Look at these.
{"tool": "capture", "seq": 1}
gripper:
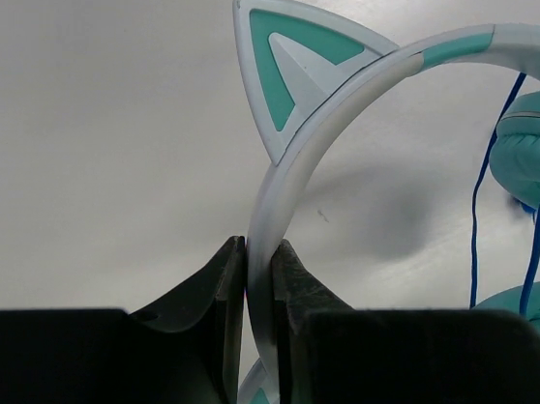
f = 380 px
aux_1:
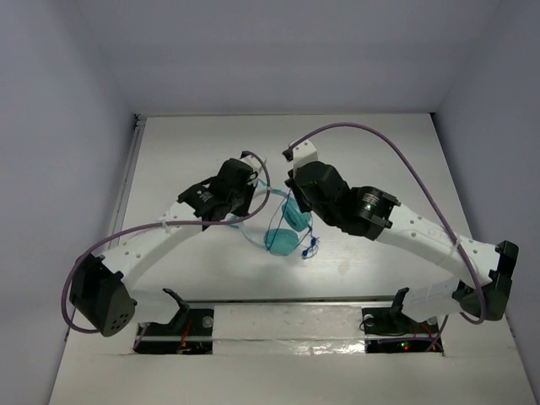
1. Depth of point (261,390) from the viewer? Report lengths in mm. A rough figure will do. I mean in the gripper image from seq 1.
142 millimeters from the camera.
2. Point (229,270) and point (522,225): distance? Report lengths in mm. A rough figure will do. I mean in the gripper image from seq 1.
Roughly 279 millimeters in a straight line.
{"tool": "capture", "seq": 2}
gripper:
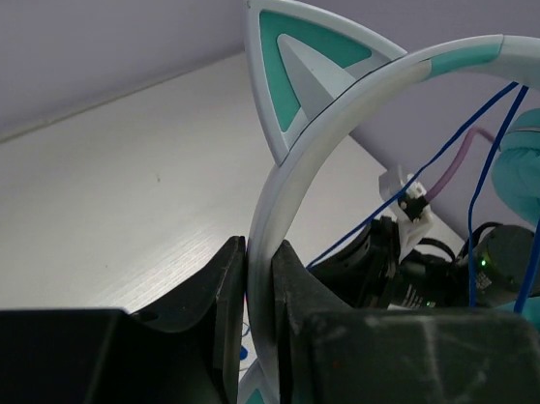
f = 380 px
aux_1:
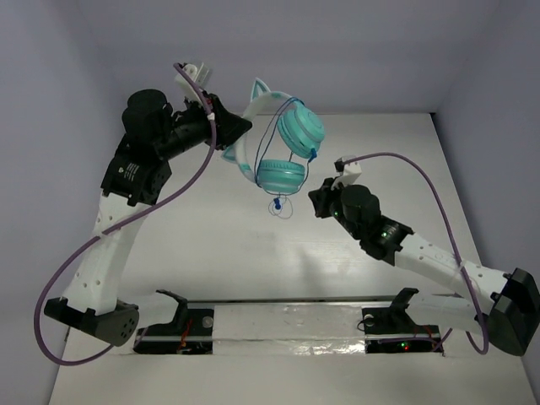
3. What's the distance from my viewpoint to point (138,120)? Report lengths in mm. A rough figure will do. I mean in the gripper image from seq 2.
The camera is 727 millimeters from point (138,120).
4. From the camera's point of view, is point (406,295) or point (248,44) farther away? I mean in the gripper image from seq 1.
Point (406,295) is further away.
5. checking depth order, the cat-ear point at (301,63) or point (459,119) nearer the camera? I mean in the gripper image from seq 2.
Should be the cat-ear point at (301,63).
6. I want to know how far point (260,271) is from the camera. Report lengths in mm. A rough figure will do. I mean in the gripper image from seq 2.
It's 125 millimeters away.
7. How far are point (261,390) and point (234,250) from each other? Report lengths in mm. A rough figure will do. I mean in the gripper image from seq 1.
Around 57 millimeters.
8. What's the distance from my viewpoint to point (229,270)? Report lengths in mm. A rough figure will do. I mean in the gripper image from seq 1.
Looks like 107 millimeters.
